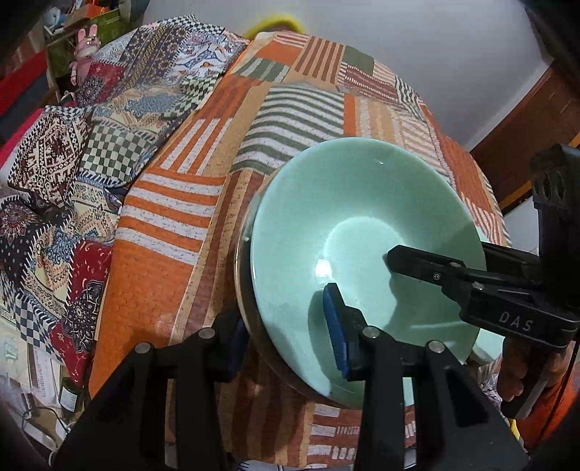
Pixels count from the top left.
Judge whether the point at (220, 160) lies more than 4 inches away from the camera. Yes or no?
yes
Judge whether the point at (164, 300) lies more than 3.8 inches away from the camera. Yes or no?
yes
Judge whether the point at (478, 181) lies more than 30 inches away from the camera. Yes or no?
no
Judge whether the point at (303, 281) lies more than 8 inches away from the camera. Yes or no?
no
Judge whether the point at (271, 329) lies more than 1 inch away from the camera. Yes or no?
yes
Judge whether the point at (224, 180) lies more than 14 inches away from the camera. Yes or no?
no
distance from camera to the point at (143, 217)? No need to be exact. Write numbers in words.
seven inches
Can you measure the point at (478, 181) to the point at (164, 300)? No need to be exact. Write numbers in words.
twenty-four inches
